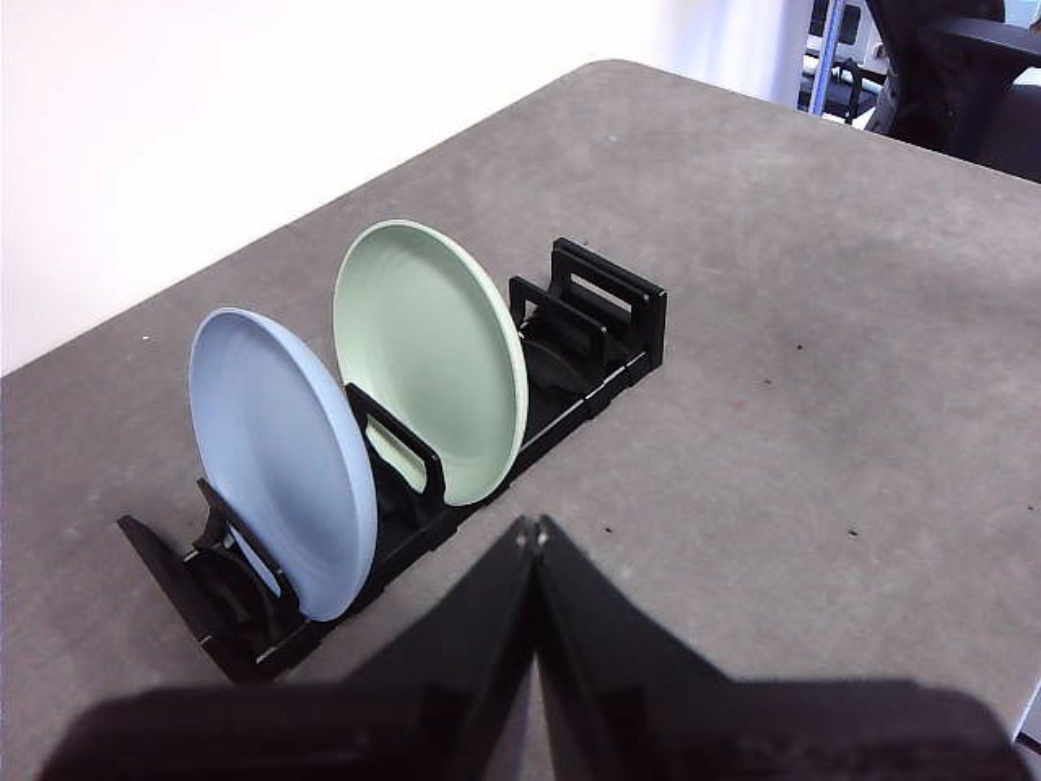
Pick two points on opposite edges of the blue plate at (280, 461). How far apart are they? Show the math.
Physical size: about 19.2 cm
Opposite edges: (219, 311), (348, 606)
Size in pixels = sqrt((348 - 219)^2 + (606 - 311)^2) = 322 px
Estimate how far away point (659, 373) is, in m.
0.616
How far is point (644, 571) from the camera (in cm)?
49.0
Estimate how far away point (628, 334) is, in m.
0.597
